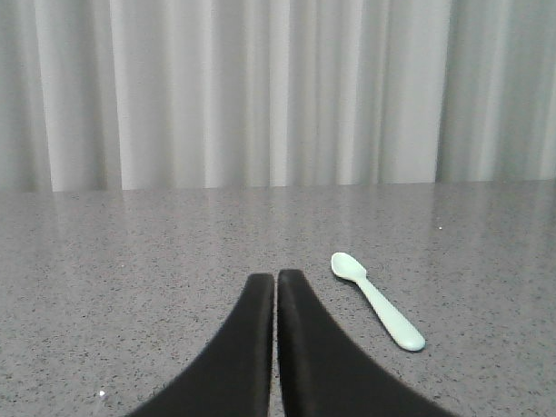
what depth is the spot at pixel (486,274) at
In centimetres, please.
around 46.6 cm

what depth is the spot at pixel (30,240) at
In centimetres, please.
around 55.3 cm

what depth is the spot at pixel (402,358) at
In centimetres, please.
around 33.5 cm

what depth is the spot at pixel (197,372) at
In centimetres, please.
around 7.4 cm

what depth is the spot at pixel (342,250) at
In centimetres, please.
around 52.6 cm

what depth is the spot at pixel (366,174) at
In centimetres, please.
around 84.9 cm

